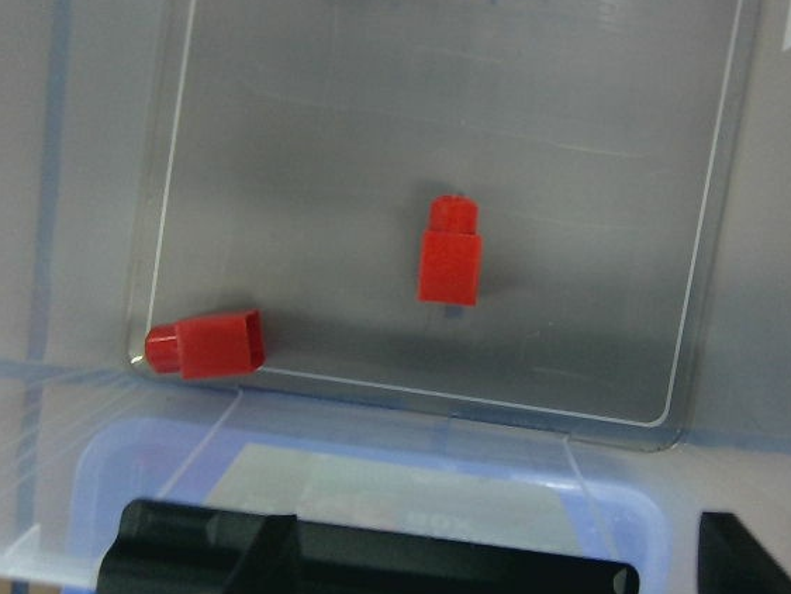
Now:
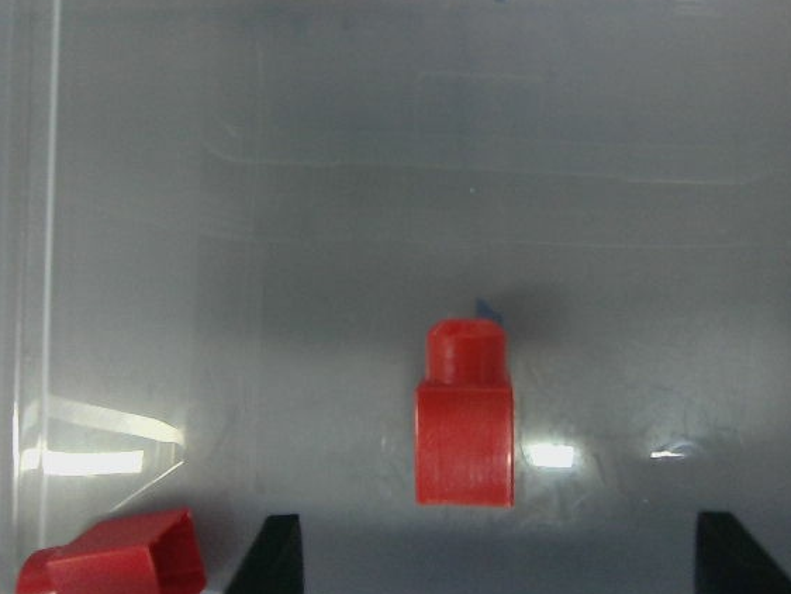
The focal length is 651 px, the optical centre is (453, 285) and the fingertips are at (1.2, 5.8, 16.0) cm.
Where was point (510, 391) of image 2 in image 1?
[480, 238]
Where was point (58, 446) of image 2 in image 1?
[165, 266]
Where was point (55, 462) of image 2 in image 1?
[163, 275]
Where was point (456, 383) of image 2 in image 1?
[448, 230]
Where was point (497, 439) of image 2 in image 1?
[471, 265]
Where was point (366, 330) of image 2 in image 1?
[387, 201]
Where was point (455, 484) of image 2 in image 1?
[443, 289]
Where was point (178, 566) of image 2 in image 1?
[253, 342]
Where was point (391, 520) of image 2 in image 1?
[390, 324]
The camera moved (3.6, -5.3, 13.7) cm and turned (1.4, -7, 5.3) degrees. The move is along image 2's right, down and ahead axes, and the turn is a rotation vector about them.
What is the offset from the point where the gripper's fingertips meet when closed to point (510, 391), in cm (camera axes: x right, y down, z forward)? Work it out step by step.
Match in image 1: (480, 238)
Lens distortion: small
Corrected for the turn = (480, 238) rotated by (-1.4, 7, -5.3) degrees = (556, 247)
Parallax in y = 247 - 391 = -144 px
Pixels from centre = 247 - 285 = -38 px
Depth = (focal length × move down - pixels from centre × move ahead) / parallax = (651 × (-5.3) - (-38) × 13.7) / (-144) = (-3450.3 - (-520.6)) / (-144) = -2929.7 / (-144) = 20.3 cm
Right of the camera = (x - centre x) × depth / focal length = (510 - 453) × 20.3 / 651 = 1.8 cm
Down from the camera = (y - centre y) × depth / focal length = (391 - 285) × 20.3 / 651 = 3.3 cm
From the fingertips = (right, down, depth) - fingertips = (1.8, 3.3, 20.3) - (1.2, 5.8, 16.0) = (0.6, -2.5, 4.3) cm
Would the fingertips close on that exact spot? no
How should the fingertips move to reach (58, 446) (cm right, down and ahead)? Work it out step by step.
Match in image 1: (165, 266)
Lens distortion: small
Corrected for the turn = (165, 266) rotated by (-1.4, 7, -5.3) degrees = (256, 304)
Parallax in x = 256 - 58 = 198 px
Pixels from centre = 256 - 453 = -197 px
Depth = (focal length × move right - pixels from centre × move ahead) / parallax = (651 × 3.6 - (-197) × 13.7) / 198 = (2343.6 - (-2698.9)) / 198 = 5042.5 / 198 = 25.5 cm
Right of the camera = (x - centre x) × depth / focal length = (58 - 453) × 25.5 / 651 = -15.5 cm
Down from the camera = (y - centre y) × depth / focal length = (446 - 285) × 25.5 / 651 = 6.3 cm
From the fingertips = (right, down, depth) - fingertips = (-15.5, 6.3, 25.5) - (1.2, 5.8, 16.0) = (-16.7, 0.5, 9.5) cm
Would the fingertips close on that exact spot? no
